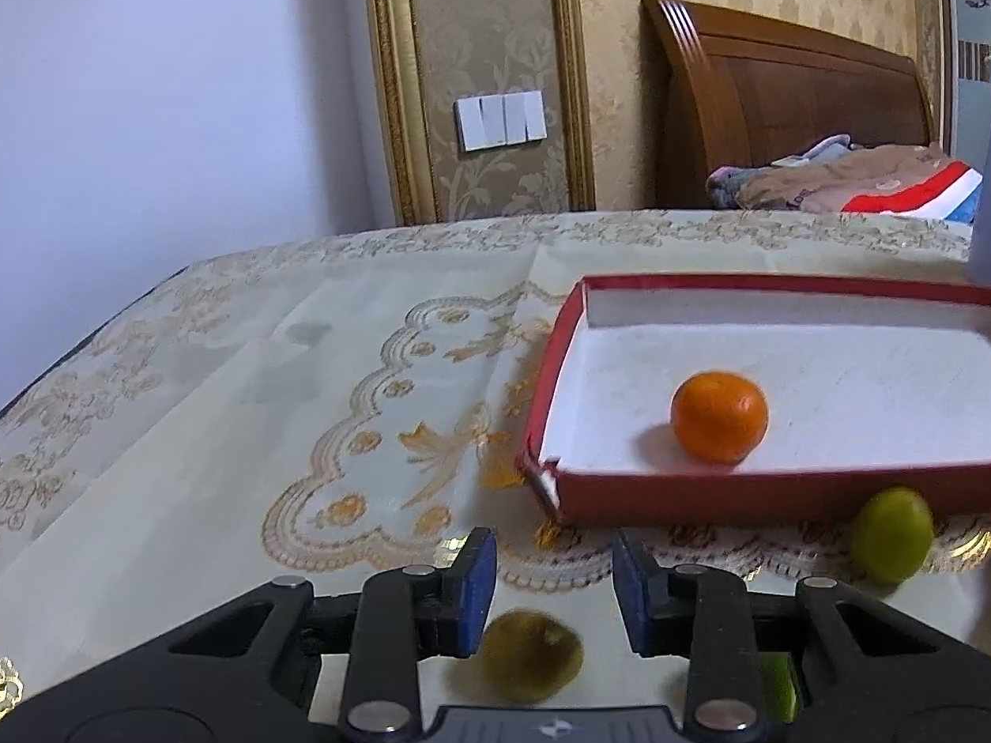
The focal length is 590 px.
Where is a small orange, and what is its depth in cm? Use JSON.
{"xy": [719, 414], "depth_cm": 24.4}
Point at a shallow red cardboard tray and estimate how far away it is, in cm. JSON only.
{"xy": [877, 375], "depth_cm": 30.7}
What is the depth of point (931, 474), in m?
0.192
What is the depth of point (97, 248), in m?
0.647
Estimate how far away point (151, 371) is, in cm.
39.4
